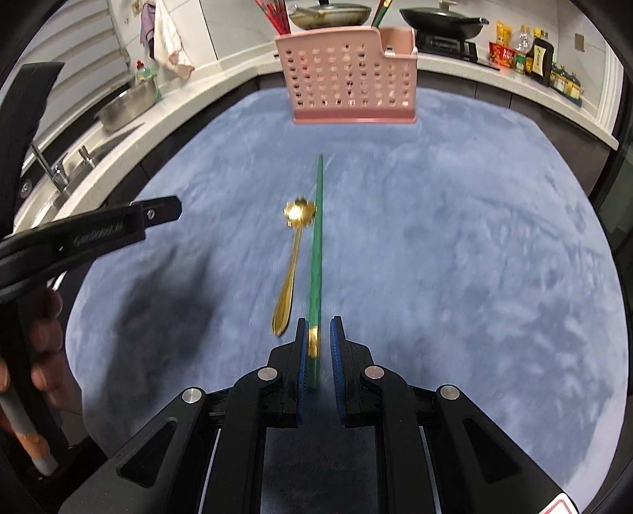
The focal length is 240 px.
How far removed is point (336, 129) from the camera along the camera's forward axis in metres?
0.303

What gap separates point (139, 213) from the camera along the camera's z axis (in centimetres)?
9.3

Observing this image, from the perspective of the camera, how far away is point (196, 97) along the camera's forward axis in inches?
16.66

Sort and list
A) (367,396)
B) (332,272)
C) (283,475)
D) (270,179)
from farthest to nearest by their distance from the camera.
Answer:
(270,179)
(332,272)
(283,475)
(367,396)

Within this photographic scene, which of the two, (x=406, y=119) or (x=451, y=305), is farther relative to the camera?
(x=406, y=119)

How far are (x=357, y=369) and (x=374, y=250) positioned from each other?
0.117 m

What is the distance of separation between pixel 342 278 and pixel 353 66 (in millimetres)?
273

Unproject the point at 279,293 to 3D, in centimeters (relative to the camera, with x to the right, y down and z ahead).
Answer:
(-2.9, 2.0, 17.9)

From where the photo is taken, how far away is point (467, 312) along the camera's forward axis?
146 mm

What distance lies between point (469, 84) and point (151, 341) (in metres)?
0.866

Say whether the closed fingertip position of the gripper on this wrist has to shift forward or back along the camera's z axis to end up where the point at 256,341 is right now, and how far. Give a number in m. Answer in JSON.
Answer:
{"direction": "forward", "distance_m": 0.032}

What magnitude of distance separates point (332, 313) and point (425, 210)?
0.124m

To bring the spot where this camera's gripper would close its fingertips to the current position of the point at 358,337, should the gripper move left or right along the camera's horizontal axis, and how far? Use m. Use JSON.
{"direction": "right", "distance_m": 0.025}

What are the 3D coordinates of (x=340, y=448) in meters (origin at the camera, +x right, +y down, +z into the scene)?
(0.013, 0.107, 0.115)

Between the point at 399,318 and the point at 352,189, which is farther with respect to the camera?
the point at 352,189

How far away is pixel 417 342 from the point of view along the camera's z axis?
14.3 centimetres

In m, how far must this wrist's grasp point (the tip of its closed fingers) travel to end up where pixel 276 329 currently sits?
0.043

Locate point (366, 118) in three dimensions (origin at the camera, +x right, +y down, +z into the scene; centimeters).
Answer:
(6.9, -21.2, 30.1)

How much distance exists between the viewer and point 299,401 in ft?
0.231

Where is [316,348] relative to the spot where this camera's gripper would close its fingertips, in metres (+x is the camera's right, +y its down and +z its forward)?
(-0.002, 0.015, 0.019)

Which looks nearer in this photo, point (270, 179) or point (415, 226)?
point (415, 226)

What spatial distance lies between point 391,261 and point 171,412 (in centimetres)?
16.6

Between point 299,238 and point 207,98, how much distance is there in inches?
20.97

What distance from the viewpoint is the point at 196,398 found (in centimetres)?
6.2

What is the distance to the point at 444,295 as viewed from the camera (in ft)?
0.514

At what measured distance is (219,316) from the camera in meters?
0.176

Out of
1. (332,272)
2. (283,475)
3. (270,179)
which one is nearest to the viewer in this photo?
(283,475)
